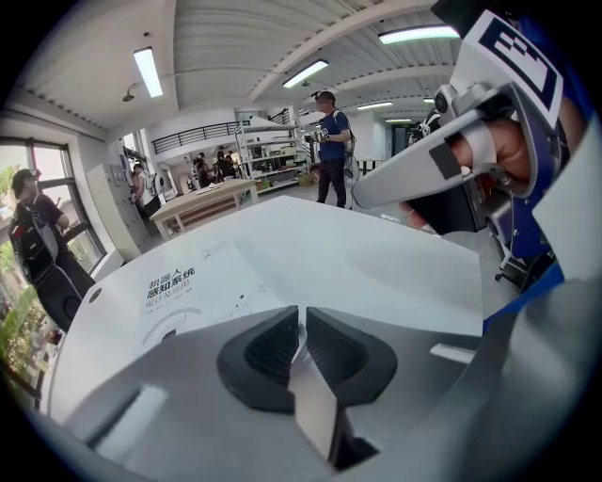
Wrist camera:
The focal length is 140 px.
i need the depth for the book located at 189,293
0.162 meters

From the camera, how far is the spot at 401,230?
0.249 meters

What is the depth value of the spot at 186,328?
0.118 meters

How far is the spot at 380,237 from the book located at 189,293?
0.318 meters

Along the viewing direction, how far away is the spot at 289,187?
4.419 meters

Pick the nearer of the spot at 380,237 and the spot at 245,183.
the spot at 380,237

